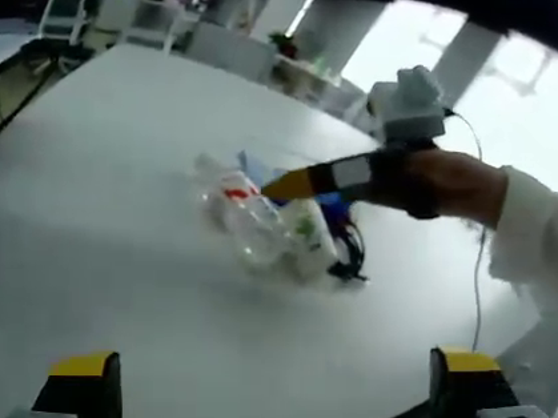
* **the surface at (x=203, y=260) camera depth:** 0.298 metres
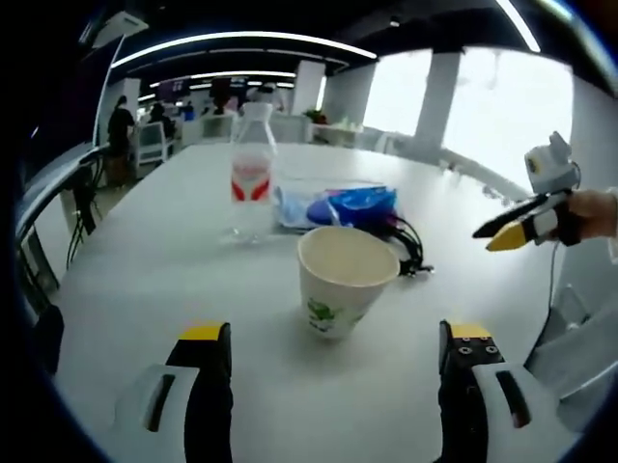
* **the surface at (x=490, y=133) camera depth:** 1.678 metres
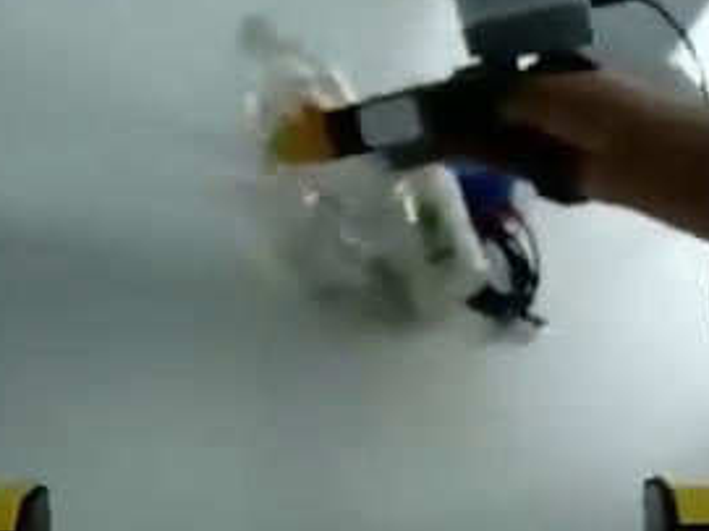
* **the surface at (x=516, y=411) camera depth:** 0.350 metres
